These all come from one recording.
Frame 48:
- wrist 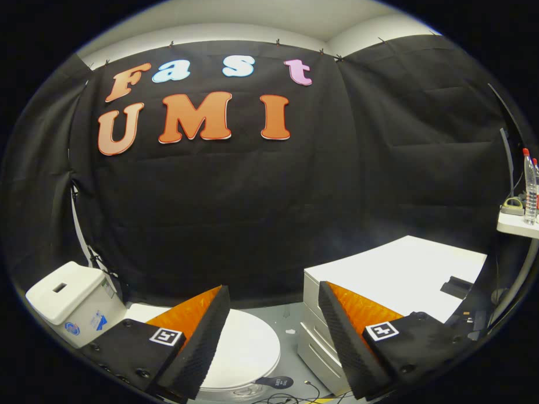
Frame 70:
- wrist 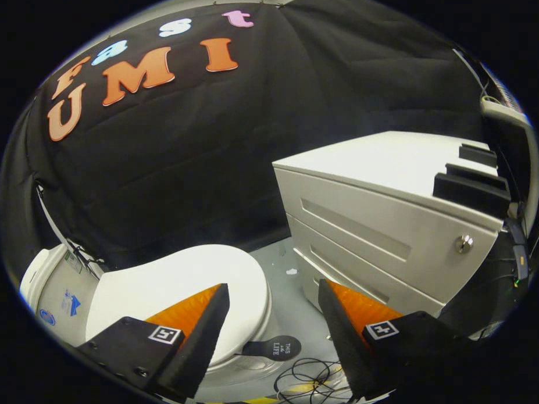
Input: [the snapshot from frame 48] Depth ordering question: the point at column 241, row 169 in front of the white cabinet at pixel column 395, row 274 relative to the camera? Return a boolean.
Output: False
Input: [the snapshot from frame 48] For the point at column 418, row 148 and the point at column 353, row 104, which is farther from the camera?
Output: The point at column 353, row 104.
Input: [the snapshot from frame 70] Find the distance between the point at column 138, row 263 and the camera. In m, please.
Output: 0.931 m.
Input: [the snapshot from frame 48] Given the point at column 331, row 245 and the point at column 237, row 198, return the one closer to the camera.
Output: The point at column 237, row 198.
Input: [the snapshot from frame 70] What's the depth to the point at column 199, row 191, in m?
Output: 0.905 m.
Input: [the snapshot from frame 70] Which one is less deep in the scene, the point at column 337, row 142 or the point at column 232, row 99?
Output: The point at column 232, row 99.
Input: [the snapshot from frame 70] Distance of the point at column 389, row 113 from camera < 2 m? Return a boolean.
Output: True
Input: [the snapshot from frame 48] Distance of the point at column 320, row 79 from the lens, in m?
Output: 1.038 m.
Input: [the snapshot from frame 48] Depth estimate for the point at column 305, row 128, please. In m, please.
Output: 1.020 m.
